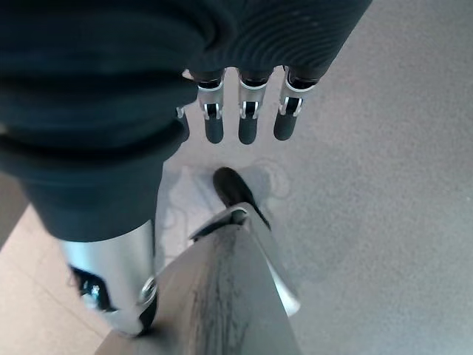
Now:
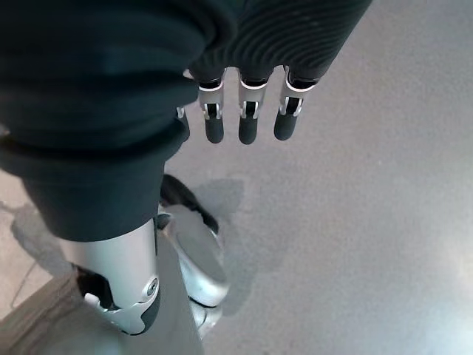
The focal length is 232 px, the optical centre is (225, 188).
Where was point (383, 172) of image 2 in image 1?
[470, 211]
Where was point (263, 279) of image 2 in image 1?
[307, 294]
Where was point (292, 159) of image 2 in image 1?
[365, 176]
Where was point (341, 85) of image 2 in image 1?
[442, 104]
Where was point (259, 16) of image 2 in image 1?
on the gripper
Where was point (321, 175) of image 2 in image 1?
[396, 200]
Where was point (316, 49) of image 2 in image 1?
on the gripper
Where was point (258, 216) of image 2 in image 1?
[314, 229]
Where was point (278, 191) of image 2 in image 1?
[342, 208]
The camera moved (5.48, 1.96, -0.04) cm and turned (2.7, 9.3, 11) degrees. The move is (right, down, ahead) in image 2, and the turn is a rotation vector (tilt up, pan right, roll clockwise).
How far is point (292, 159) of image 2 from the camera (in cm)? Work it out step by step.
In image 1: (365, 176)
Lens distortion: small
Without the rotation = (365, 176) rotated by (-2.7, -9.3, -11) degrees = (314, 166)
Shift in x = 314 - 292 = 22 px
Pixels from centre = 314 - 225 = 89 px
Depth = (focal length · move right - pixels from centre · move ahead) / shift = (232 · 5.48 - 89 · (-0.04)) / 22 = (1271.36 - (-3.56)) / 22 = 1274.92 / 22 = 58.0 cm
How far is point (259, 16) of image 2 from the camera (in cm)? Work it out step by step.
In image 1: it moves with the camera, so can't triangulate
Estimated depth ≈ 7.7 cm
